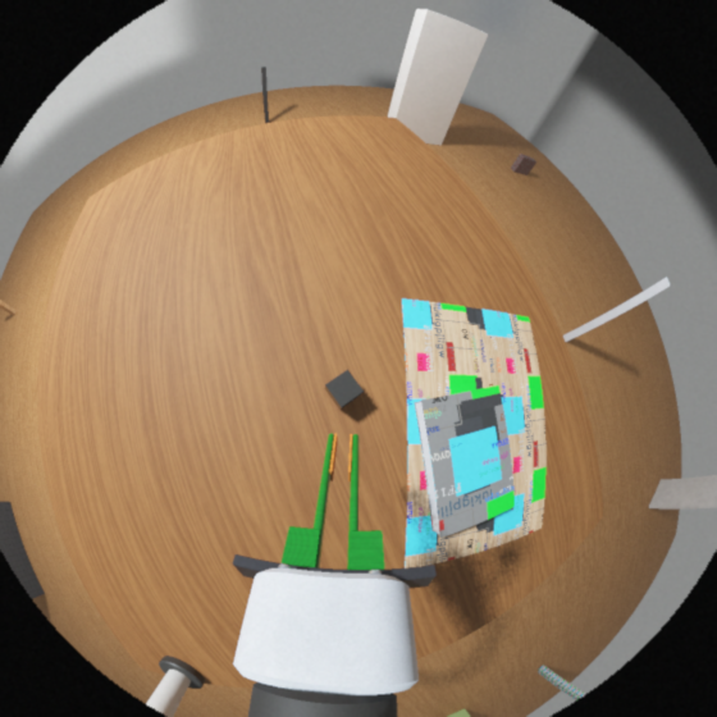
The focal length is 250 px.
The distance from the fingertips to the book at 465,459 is 0.183 m.
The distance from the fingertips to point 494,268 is 0.417 m.
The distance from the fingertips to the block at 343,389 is 0.101 m.
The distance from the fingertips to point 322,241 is 0.310 m.
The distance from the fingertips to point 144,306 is 0.379 m.
